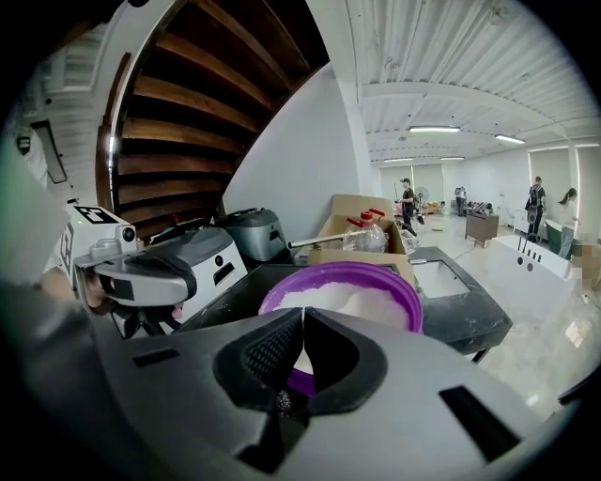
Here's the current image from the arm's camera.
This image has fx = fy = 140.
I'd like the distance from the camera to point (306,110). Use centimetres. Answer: 112.1 centimetres
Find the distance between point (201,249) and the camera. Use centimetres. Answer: 54.2 centimetres
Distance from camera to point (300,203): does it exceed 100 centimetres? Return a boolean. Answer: True
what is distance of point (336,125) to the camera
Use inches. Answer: 44.3 inches
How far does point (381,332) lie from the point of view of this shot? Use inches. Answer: 2.6 inches
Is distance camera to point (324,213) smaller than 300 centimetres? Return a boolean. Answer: True
